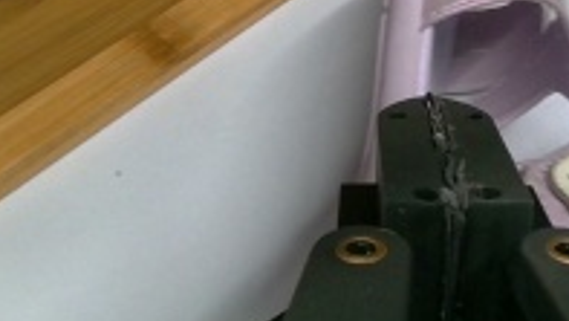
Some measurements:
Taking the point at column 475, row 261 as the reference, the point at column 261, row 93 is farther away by 13.7 cm.
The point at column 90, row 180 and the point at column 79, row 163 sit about 0.8 cm from each other.
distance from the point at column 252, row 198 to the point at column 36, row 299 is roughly 6.6 cm
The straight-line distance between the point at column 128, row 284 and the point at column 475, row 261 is 12.9 cm.
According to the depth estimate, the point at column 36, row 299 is 19.0 cm from the camera.
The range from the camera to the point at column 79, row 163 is 21.4 cm.
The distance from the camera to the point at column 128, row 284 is 18.9 cm.
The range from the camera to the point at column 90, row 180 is 21.0 cm.
